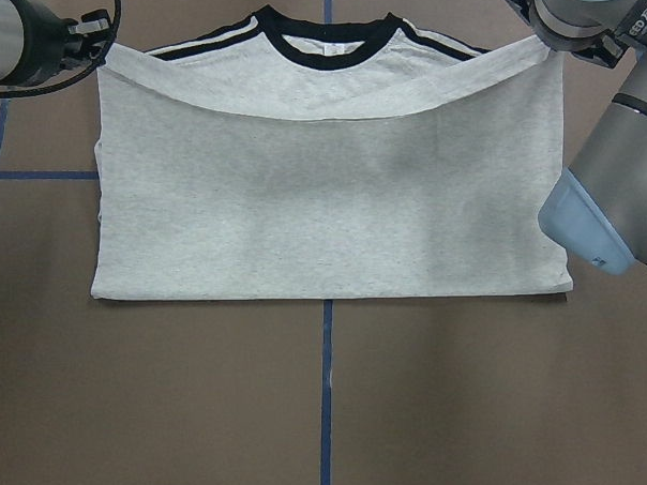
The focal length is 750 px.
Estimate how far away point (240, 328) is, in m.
0.83
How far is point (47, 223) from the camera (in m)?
0.88
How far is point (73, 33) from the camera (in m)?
0.66
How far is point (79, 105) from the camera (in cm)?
93.1
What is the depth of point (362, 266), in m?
0.86
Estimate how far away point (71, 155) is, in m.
0.90
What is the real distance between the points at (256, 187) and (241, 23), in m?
0.24
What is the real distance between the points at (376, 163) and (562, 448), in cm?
38.0
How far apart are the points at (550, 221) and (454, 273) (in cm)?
31.1
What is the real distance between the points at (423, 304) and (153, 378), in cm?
30.8
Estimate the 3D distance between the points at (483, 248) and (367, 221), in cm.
13.7
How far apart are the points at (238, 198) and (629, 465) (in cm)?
52.0
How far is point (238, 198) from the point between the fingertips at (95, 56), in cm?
21.8
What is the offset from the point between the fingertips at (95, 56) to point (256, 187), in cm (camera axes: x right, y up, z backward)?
15.2, -12.4, -11.1
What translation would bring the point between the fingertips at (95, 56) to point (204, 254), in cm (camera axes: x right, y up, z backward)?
9.6, -20.3, -8.3
